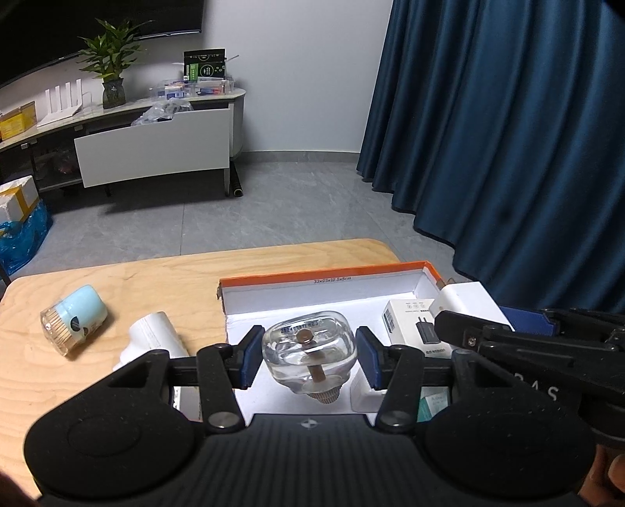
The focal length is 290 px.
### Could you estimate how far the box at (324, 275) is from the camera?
0.287 metres.

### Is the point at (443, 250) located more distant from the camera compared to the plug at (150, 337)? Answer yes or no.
Yes.

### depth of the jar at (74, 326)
0.206 metres.

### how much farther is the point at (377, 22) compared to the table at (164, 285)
0.779 metres.

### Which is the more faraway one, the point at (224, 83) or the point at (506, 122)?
The point at (224, 83).

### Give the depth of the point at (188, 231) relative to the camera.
1.008 metres.

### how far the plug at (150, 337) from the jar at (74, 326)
0.102 metres.

